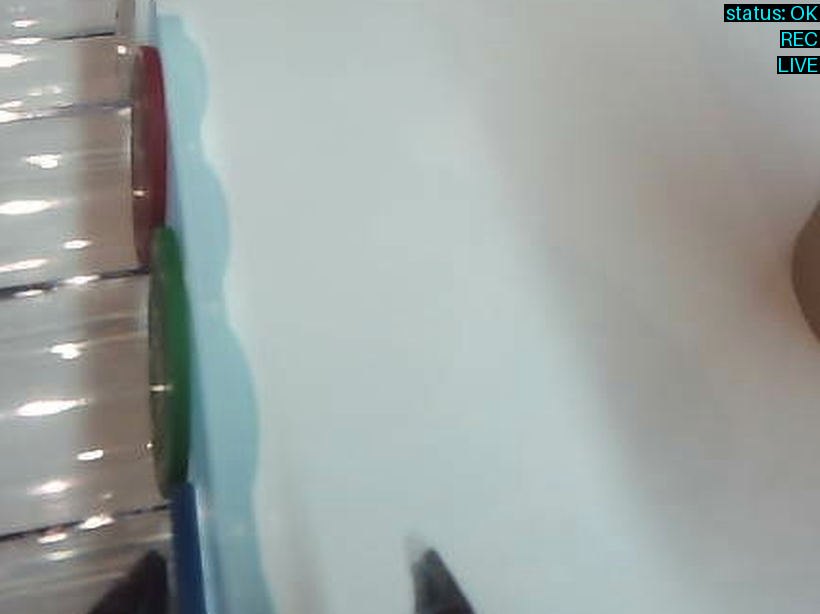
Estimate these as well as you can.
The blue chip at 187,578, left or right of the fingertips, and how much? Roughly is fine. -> From here, 0.01 m to the left.
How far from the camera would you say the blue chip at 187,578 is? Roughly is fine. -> Its depth is about 0.10 m.
